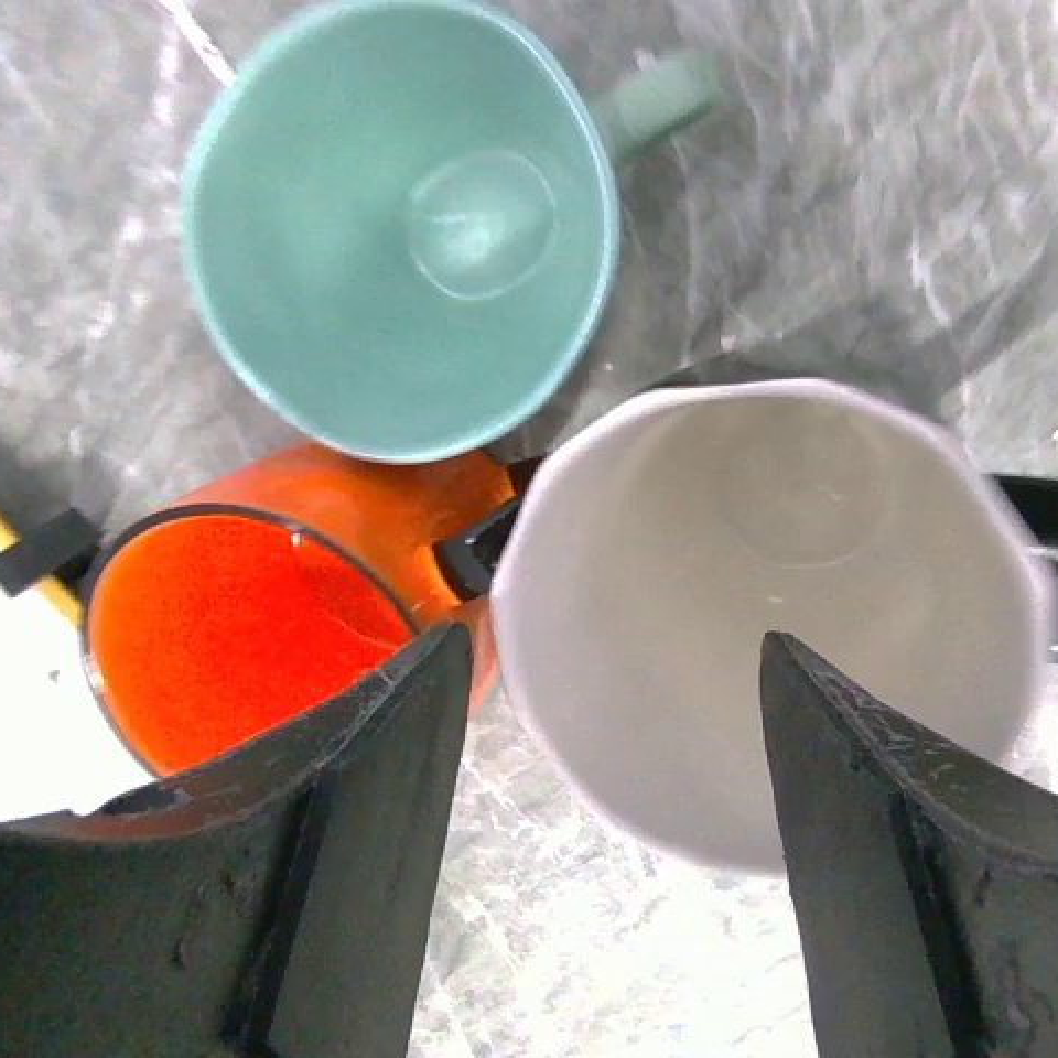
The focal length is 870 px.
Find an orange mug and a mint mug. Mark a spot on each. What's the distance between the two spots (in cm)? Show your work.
Orange mug: at (258, 594), depth ≈ 24.1 cm
Mint mug: at (400, 197), depth ≈ 21.9 cm
Offset in the image plane ≈ 11.2 cm
Depth offset = 24.1 − 21.9 = 2.2 cm
Distance = √(offset in the image plane² + depth offset²) = √(11.2² + 2.2²) = 11.4 cm
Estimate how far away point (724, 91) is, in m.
0.203
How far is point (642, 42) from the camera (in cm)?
20.2
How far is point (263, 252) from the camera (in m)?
0.191
